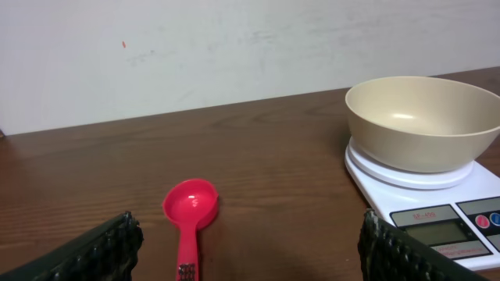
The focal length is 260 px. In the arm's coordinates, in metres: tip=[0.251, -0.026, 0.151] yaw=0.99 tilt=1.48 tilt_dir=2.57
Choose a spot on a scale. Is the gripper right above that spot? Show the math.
Scale: at (437, 211)
Spot straight below the gripper: below the picture
Error right in the picture ~ 0.180 m
Error up in the picture ~ 0.123 m
Picture right, in the arm's axes = (cos(yaw), sin(yaw)) = (cos(0.99), sin(0.99)) = (0.549, 0.836)
Picture up, in the arm's axes = (-sin(yaw), cos(yaw)) = (-0.836, 0.549)
Move = error right * picture right + error up * picture up = 0.180 * (0.549, 0.836) + 0.123 * (-0.836, 0.549) = (-0.004, 0.218) m
New position = tip + move = (0.251, -0.026) + (-0.004, 0.218) = (0.247, 0.192) m
Length of the move = sqrt((-0.004)**2 + 0.218**2) = 0.218 m
Lined up (within 0.02 m)? 0.218 >= 0.02, so no
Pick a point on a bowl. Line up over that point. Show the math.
Bowl: at (426, 125)
Spot straight below the gripper: below the picture
Error right in the picture ~ 0.238 m
Error up in the picture ~ 0.255 m
Picture right, in the arm's axes = (cos(yaw), sin(yaw)) = (cos(0.99), sin(0.99)) = (0.549, 0.836)
Picture up, in the arm's axes = (-sin(yaw), cos(yaw)) = (-0.836, 0.549)
Move = error right * picture right + error up * picture up = 0.238 * (0.549, 0.836) + 0.255 * (-0.836, 0.549) = (-0.083, 0.339) m
New position = tip + move = (0.251, -0.026) + (-0.083, 0.339) = (0.168, 0.313) m
Length of the move = sqrt((-0.083)**2 + 0.339**2) = 0.349 m
Already lined up (within 0.02 m)? 0.349 >= 0.02, so no
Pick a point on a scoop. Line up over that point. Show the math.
Scoop: at (191, 205)
Spot straight below the gripper: below the picture
Error right in the picture ~ -0.094 m
Error up in the picture ~ 0.167 m
Picture right, in the arm's axes = (cos(yaw), sin(yaw)) = (cos(0.99), sin(0.99)) = (0.549, 0.836)
Picture up, in the arm's axes = (-sin(yaw), cos(yaw)) = (-0.836, 0.549)
Move = error right * picture right + error up * picture up = -0.094 * (0.549, 0.836) + 0.167 * (-0.836, 0.549) = (-0.191, 0.013) m
New position = tip + move = (0.251, -0.026) + (-0.191, 0.013) = (0.060, -0.013) m
Length of the move = sqrt((-0.191)**2 + 0.013**2) = 0.191 m
Already lined up (within 0.02 m)? 0.191 >= 0.02, so no
